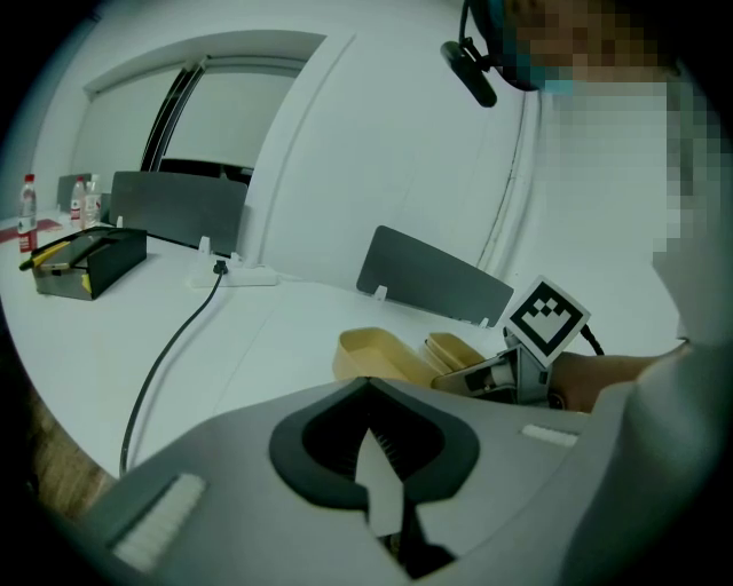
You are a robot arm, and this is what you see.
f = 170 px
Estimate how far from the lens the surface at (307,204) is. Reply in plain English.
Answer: In this image, the depth of the surface at (307,204) is roughly 56.6 centimeters.
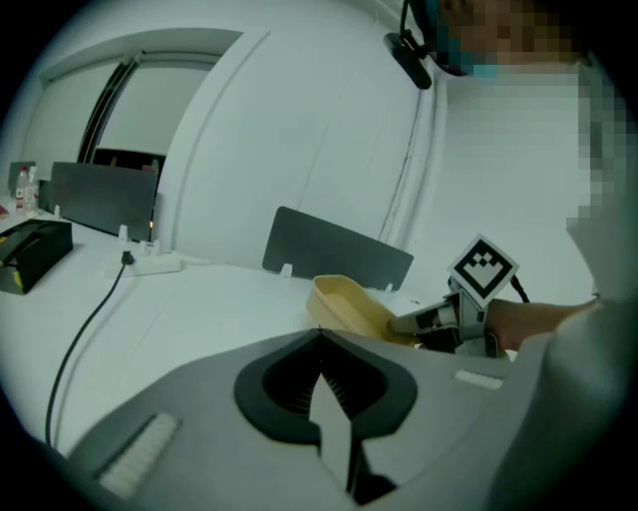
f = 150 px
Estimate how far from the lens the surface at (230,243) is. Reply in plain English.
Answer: In this image, the depth of the surface at (230,243) is roughly 55.4 centimeters.
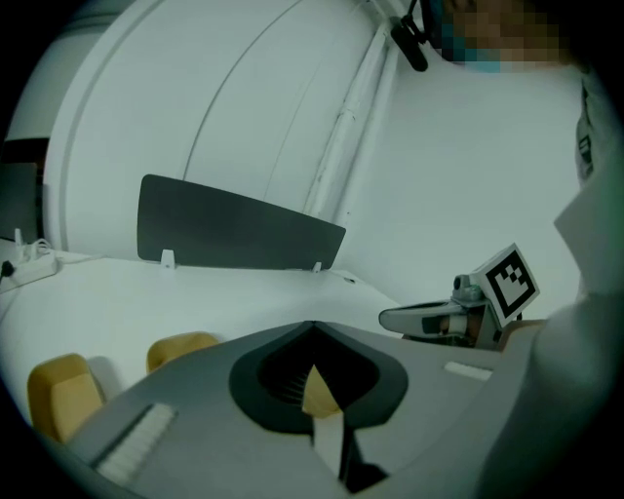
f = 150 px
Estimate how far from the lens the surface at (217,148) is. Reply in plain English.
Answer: In this image, the depth of the surface at (217,148) is roughly 38.6 centimeters.
